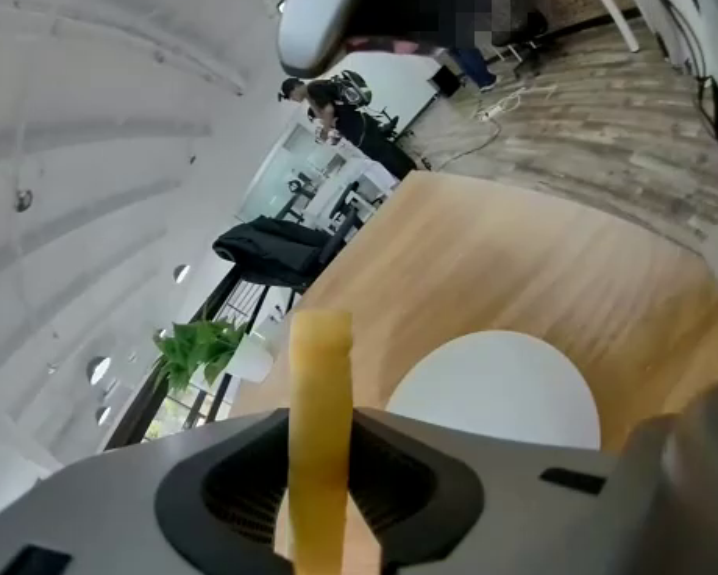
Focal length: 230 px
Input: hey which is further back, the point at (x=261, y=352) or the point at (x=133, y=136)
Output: point at (x=133, y=136)
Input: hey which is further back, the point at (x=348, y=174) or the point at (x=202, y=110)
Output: point at (x=202, y=110)
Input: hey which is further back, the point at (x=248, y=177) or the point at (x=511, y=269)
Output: point at (x=248, y=177)
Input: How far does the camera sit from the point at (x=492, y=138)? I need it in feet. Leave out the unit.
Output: 6.3
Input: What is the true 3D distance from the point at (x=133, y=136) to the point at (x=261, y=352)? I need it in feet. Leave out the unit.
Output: 13.0
